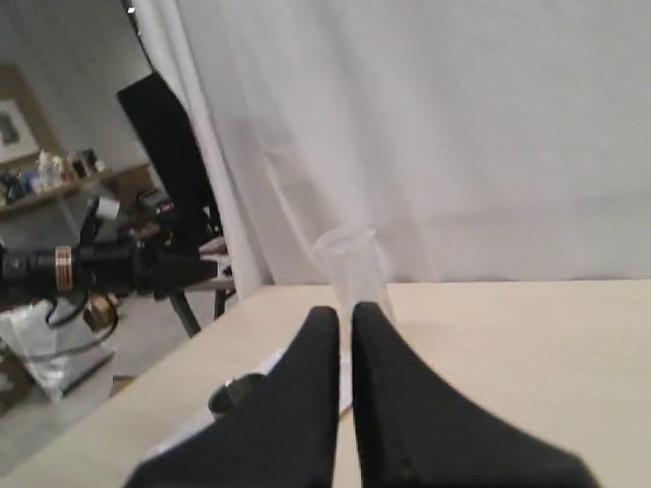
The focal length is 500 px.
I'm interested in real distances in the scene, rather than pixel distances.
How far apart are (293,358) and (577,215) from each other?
0.693 meters

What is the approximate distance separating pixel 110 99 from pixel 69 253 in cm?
512.5

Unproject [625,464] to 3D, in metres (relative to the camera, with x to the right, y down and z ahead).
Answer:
(0.261, 0.209, 0.438)

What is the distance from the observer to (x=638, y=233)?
0.656 m

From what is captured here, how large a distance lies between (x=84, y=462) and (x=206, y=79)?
68.0 centimetres

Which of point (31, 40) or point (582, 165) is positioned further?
point (31, 40)

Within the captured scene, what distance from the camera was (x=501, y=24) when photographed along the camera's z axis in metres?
0.659

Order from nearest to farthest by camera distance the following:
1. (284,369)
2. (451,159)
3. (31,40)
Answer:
(284,369) → (451,159) → (31,40)

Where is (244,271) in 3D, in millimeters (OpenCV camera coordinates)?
(-175, 105, 1097)

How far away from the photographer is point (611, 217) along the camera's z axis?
0.667 metres

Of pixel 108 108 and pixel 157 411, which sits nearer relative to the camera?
pixel 157 411

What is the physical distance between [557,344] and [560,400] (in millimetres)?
102

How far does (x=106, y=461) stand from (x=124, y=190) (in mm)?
4922

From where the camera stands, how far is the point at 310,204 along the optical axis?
965mm

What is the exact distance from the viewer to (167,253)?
60.7cm

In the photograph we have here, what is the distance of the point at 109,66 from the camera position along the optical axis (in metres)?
5.154

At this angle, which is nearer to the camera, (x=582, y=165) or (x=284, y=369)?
(x=284, y=369)

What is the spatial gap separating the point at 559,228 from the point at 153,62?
29.86 inches

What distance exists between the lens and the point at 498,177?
2.409 feet

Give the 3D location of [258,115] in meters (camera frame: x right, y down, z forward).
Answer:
(-0.124, -0.206, 0.950)

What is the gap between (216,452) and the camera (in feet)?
0.201

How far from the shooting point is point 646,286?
2.223 ft

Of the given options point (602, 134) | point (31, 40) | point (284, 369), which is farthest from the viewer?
point (31, 40)
